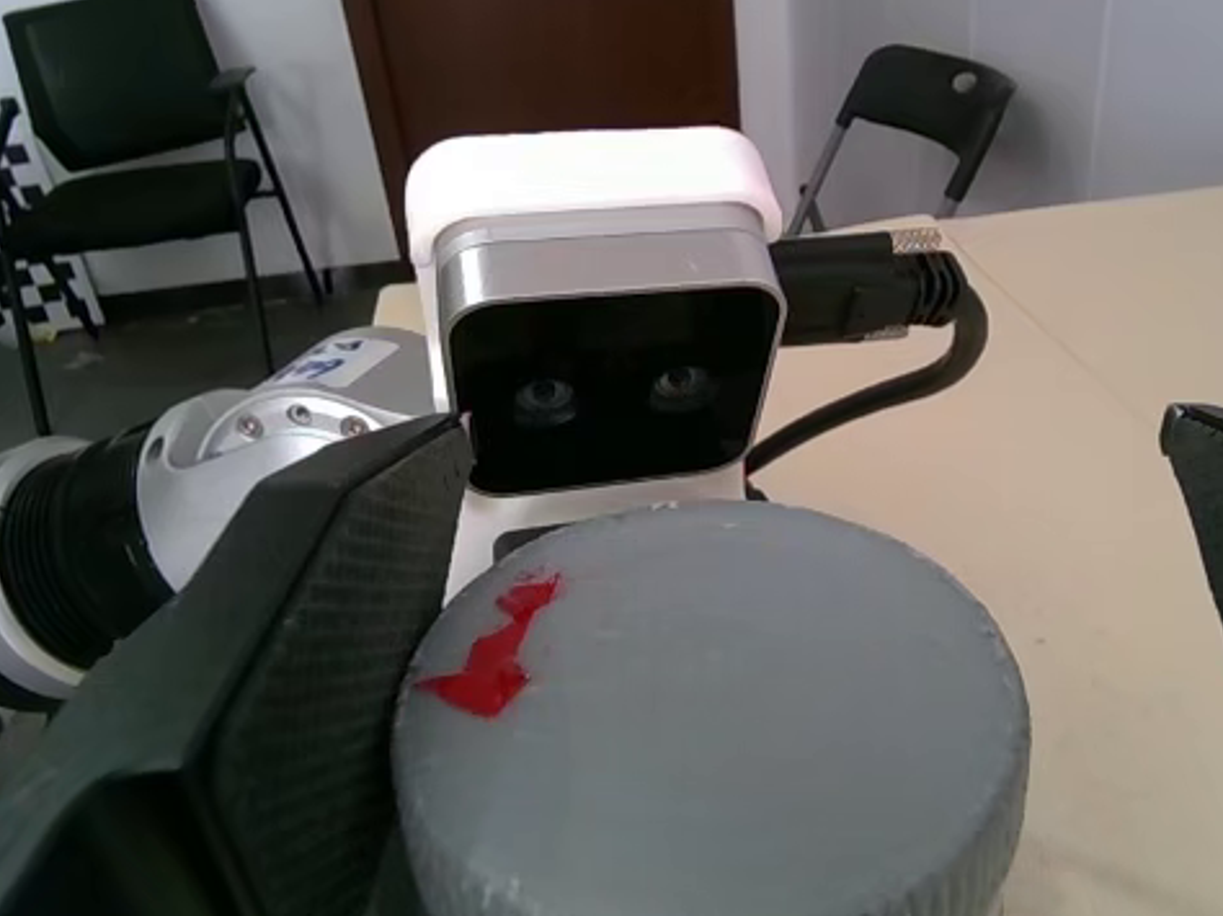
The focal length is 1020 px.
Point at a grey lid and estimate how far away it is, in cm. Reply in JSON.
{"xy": [746, 783], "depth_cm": 6.9}
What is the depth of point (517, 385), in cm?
12.7
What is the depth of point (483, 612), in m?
0.080
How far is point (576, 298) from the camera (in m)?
0.119
